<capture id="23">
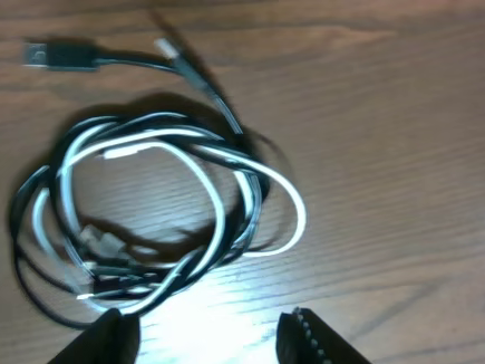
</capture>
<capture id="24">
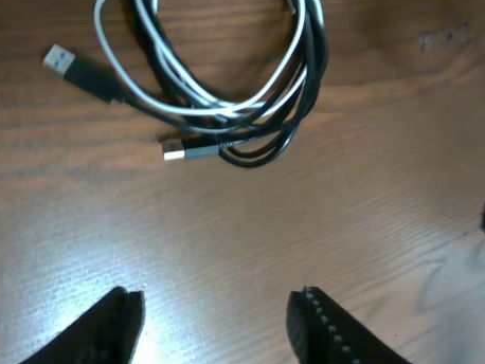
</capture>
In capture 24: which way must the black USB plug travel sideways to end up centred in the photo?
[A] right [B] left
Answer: [A]
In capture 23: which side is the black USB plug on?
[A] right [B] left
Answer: [B]
